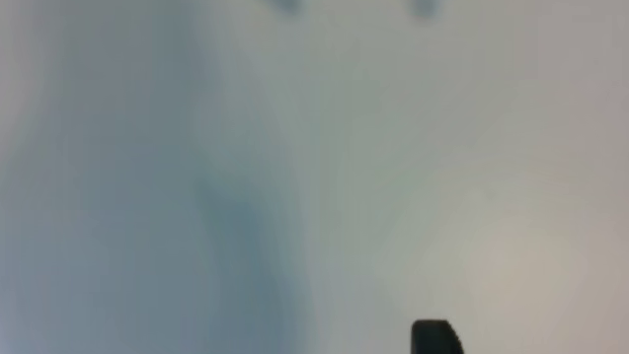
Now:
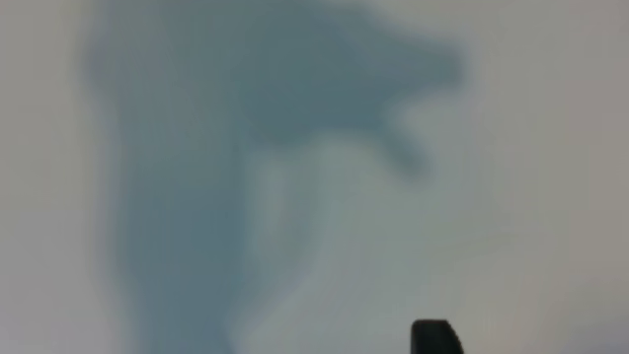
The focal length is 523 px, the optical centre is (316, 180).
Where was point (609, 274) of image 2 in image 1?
out of view
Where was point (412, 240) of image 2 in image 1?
out of view
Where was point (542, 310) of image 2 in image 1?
out of view
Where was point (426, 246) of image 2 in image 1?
out of view
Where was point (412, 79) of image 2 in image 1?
out of view
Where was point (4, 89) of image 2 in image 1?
out of view
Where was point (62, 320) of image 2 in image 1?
out of view
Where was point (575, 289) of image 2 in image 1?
out of view
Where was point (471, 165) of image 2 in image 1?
out of view
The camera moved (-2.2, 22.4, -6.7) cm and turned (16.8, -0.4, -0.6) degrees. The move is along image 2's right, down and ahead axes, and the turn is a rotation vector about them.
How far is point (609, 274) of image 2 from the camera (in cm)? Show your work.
Same point in image 1: out of view, so can't triangulate
Estimated depth ~ 23.8 cm
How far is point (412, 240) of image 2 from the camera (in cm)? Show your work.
Same point in image 1: out of view, so can't triangulate
Estimated depth ~ 24.4 cm
